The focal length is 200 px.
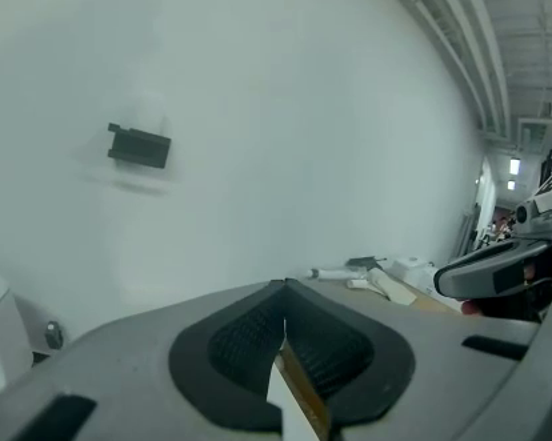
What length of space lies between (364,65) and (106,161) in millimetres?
1171

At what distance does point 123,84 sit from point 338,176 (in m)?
0.91

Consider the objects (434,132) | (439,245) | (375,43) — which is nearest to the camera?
(375,43)

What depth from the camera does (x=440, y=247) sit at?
214.5cm

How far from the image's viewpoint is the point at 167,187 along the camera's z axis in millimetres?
582

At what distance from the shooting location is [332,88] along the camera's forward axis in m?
0.73

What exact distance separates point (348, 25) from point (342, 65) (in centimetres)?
24.0

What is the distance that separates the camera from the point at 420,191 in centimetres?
140.1

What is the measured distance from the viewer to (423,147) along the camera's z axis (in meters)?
1.25

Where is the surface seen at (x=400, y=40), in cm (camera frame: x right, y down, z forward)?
(81.1, -110.9, 82.8)

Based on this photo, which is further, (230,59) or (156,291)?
(156,291)

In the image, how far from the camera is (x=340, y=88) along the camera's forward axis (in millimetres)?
747

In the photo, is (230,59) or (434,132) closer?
(230,59)

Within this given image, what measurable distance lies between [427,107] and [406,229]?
981 millimetres

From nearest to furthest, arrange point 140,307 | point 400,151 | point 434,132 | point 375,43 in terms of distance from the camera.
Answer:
point 140,307 → point 375,43 → point 400,151 → point 434,132

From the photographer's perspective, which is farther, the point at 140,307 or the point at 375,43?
the point at 375,43

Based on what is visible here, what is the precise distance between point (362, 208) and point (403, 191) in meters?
0.46

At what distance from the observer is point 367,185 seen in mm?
1029

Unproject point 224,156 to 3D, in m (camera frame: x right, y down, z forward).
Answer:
(-0.174, -0.211, 0.633)

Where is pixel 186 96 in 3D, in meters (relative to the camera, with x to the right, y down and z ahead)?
(-0.280, -0.371, 0.505)

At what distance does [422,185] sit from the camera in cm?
138.7

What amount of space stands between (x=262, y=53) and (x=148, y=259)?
820 mm

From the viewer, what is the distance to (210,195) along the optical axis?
65.6cm
